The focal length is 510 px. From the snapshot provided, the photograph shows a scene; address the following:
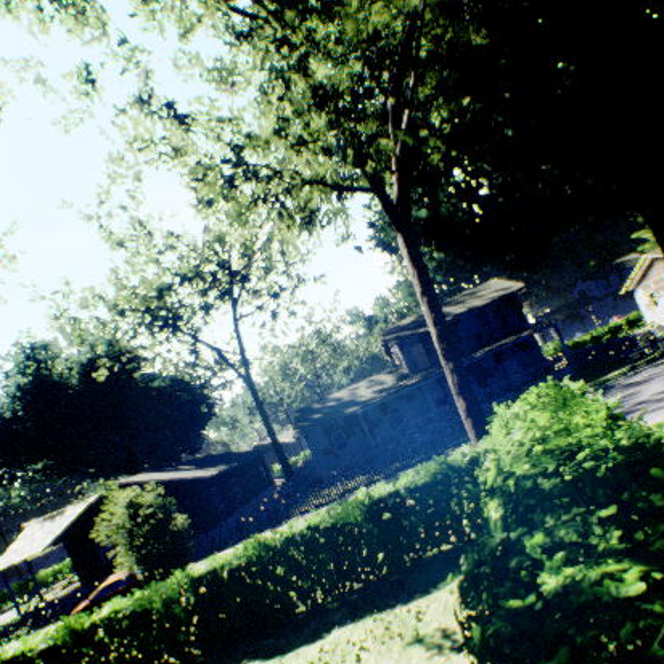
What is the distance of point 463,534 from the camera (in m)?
12.1

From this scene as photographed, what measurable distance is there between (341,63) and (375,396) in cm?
2573

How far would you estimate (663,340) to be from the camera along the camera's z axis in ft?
94.6

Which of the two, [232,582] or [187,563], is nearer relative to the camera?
[232,582]

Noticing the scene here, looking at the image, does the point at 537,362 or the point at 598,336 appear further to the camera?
the point at 598,336

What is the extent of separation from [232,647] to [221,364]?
3964cm

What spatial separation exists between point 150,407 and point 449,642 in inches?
1884

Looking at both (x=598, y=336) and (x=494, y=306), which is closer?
(x=494, y=306)

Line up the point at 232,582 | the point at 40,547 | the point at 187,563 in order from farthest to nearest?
1. the point at 40,547
2. the point at 187,563
3. the point at 232,582

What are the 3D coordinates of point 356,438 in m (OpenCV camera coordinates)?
(1.97, 8.78, 40.97)

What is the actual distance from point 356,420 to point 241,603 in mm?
29359

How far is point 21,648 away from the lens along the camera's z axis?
12.4m

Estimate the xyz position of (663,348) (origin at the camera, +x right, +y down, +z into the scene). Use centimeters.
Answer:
(1870, 103, 2874)

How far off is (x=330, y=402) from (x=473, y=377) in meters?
12.4

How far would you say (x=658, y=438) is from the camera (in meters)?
4.26

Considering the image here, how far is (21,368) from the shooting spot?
178ft

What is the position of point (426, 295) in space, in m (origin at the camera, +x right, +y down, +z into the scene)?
(3.04, -1.08, 16.68)

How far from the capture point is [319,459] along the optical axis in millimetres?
40984

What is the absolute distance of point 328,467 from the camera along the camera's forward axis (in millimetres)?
40810

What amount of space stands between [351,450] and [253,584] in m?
29.1

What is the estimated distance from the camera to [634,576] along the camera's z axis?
2.46 metres

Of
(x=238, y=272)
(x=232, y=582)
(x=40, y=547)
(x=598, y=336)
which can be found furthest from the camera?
(x=598, y=336)

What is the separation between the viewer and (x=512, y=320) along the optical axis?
41.3 metres
